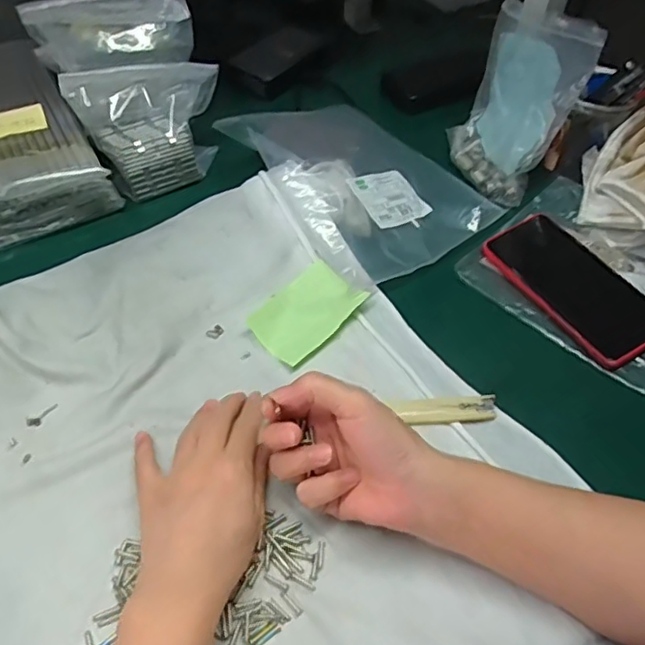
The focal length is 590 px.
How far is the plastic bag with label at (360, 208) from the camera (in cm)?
58.0
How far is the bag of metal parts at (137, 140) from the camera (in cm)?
58.2
